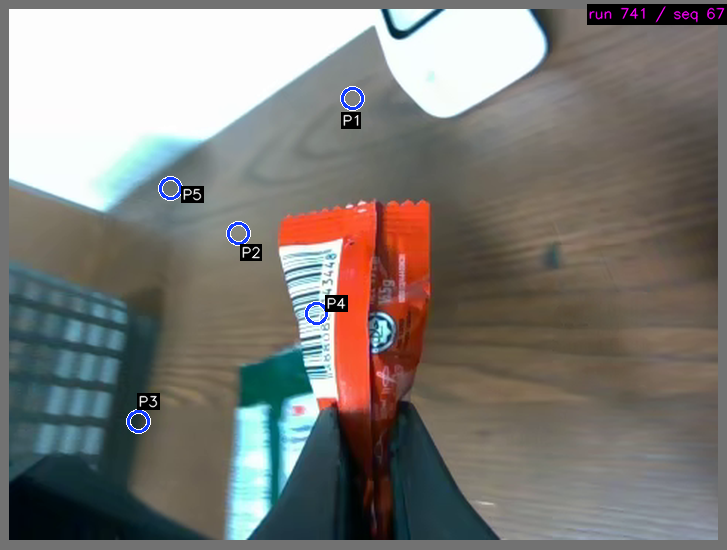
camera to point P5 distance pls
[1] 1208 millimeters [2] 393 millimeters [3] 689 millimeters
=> 3
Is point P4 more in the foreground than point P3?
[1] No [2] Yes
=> 2
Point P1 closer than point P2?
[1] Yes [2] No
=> 1
